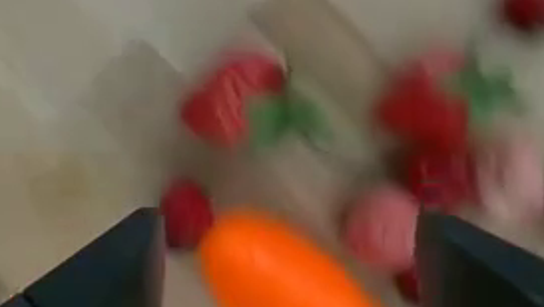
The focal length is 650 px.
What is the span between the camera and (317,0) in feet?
0.72

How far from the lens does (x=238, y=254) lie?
196mm

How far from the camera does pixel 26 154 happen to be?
20.5 cm

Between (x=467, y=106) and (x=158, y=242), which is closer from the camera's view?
(x=158, y=242)

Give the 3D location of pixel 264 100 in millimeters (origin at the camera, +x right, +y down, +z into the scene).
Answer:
(-3, -16, 189)

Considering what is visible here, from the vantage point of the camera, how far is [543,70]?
0.24m

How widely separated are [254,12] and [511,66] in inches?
3.72

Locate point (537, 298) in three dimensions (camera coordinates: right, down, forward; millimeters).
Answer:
(30, 16, 75)

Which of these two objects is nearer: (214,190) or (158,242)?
(158,242)

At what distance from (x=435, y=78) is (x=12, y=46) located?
0.13 metres

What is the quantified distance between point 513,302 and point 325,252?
0.15m

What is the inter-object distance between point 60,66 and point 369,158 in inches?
4.25

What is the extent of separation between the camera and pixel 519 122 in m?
0.24

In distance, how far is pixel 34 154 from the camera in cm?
20.6

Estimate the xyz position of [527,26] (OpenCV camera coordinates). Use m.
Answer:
(0.087, -0.043, 0.222)

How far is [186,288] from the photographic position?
21.8cm

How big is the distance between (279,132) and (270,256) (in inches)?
1.47

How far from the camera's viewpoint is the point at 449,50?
0.750 ft

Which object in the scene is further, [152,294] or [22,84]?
[22,84]

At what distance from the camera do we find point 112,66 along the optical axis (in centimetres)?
20.8

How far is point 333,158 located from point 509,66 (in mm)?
72
